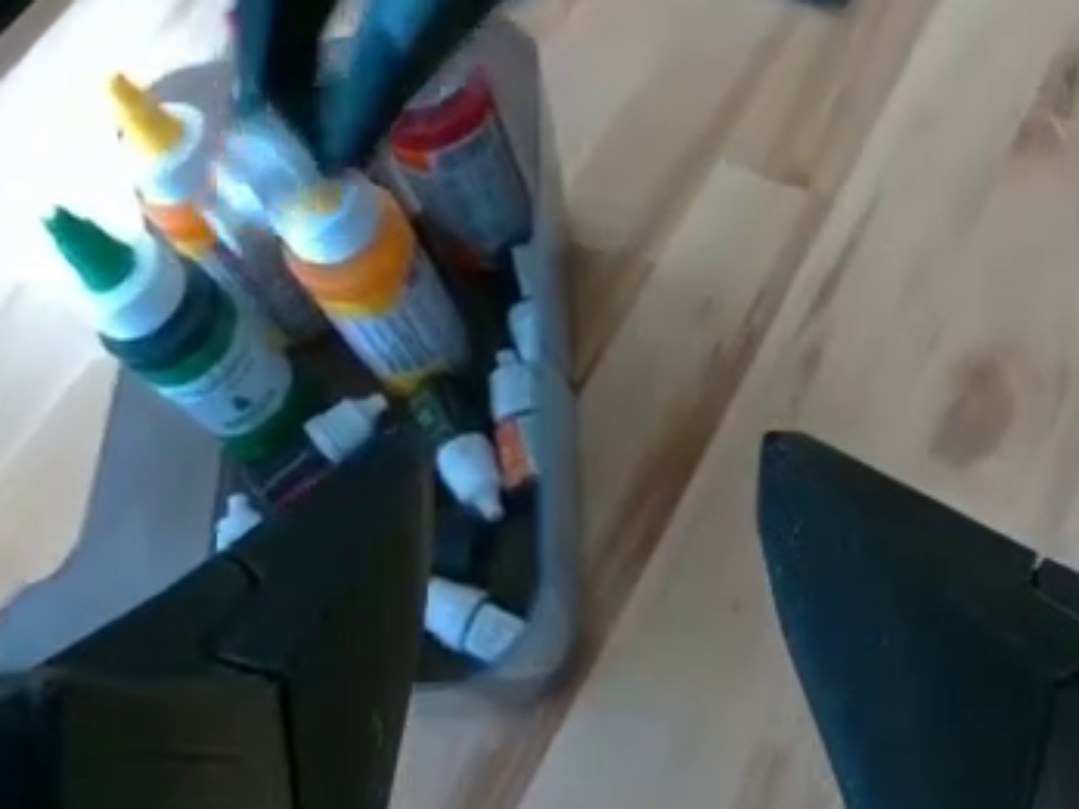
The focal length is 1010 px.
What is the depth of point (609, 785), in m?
0.265
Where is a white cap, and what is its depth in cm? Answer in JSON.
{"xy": [339, 426], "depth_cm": 32.0}
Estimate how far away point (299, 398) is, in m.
0.327
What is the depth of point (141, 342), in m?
0.271
